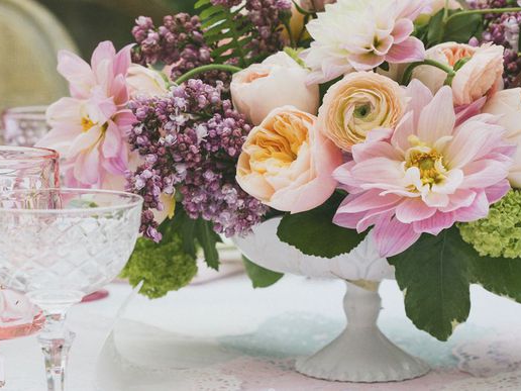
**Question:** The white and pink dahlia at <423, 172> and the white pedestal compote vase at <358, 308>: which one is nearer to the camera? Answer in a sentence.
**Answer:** The white and pink dahlia is closer to the camera.

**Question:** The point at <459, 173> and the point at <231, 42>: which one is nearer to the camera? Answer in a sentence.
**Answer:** The point at <459, 173> is closer to the camera.

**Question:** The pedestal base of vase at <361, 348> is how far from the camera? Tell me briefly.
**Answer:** Maybe 1.46 m.

